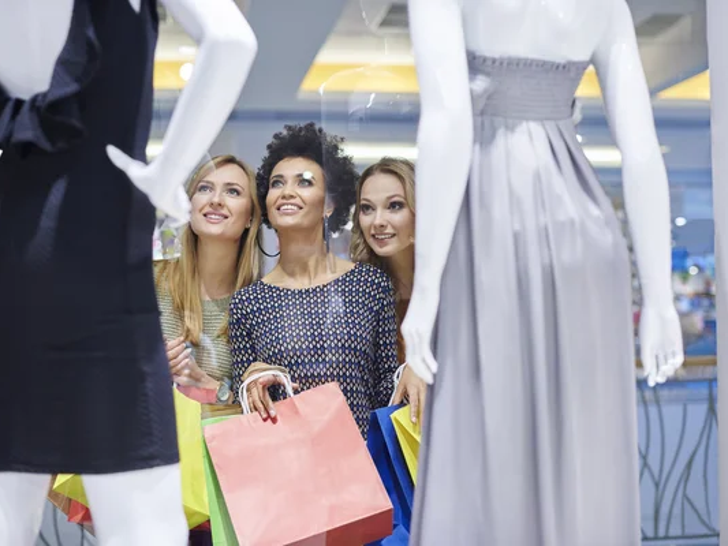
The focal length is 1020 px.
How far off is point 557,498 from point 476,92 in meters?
0.87

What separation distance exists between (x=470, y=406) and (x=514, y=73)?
2.31 ft

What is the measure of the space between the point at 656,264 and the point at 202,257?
4.57 feet

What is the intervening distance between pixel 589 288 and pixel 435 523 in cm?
59

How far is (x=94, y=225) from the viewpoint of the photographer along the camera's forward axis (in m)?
1.77

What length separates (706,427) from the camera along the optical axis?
3.47 m

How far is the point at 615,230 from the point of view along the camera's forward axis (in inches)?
86.7

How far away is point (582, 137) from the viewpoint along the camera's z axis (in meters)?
3.35

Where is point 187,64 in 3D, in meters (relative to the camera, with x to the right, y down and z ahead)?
(-0.52, -0.62, 3.02)

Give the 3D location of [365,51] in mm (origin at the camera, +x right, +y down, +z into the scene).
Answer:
(4, -732, 3362)

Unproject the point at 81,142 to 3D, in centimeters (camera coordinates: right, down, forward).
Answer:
(-49, -23, 177)

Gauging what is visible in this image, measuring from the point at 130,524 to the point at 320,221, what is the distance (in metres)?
1.52

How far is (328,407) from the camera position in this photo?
2.69 meters

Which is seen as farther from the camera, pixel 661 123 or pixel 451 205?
pixel 661 123

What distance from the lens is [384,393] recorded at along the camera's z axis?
2979mm

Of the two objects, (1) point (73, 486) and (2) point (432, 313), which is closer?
(2) point (432, 313)

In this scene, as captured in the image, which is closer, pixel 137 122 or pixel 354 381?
pixel 137 122

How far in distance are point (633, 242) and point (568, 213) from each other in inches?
7.4

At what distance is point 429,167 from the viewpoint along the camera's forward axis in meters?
2.06

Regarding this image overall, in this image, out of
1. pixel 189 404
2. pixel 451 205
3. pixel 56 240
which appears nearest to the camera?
pixel 56 240

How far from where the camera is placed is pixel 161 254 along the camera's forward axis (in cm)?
300

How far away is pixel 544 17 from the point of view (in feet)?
6.98

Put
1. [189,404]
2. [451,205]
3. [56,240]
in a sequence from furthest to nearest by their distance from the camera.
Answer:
1. [189,404]
2. [451,205]
3. [56,240]
